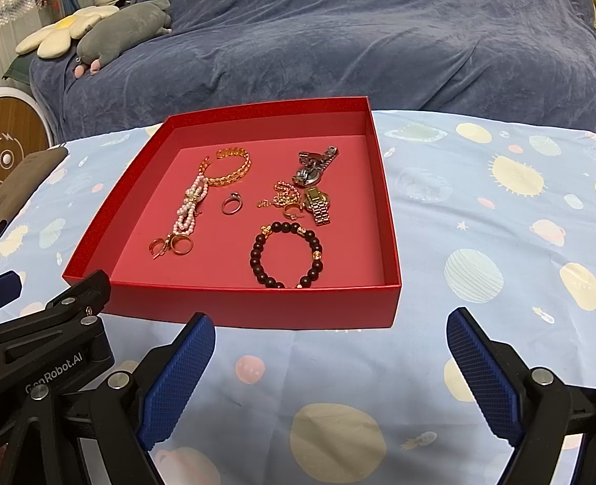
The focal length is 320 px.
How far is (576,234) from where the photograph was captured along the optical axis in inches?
8.39

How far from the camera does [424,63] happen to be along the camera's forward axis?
0.662 m

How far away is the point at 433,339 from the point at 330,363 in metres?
0.068

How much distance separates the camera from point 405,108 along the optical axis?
73.0 centimetres

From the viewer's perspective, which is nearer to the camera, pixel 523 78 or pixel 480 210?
pixel 480 210

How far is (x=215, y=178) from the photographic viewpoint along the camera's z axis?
1.029 feet

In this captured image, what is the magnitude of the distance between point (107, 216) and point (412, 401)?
0.278m

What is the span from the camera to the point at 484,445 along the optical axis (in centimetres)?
13.2

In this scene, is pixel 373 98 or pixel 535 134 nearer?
pixel 535 134

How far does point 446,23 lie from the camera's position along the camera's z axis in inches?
28.50

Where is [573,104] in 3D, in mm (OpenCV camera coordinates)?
(776, -385, 590)

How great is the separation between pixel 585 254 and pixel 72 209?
0.563 metres

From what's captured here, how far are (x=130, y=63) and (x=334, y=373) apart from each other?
1.093 m

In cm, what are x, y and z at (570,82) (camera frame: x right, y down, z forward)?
(75.9, -44.2, 56.5)

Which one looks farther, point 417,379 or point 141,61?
point 141,61

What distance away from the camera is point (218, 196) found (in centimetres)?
30.8

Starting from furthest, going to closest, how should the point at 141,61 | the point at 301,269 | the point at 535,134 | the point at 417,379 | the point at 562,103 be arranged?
the point at 141,61, the point at 562,103, the point at 535,134, the point at 301,269, the point at 417,379

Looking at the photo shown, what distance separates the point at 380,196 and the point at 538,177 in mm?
202

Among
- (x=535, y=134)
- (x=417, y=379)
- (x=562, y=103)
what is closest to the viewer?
(x=417, y=379)

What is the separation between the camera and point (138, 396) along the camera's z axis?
6.7 cm

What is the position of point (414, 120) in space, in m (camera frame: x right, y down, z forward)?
(0.144, -0.151, 0.359)

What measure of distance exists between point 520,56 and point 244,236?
0.859 metres

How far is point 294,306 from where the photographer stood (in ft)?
0.588
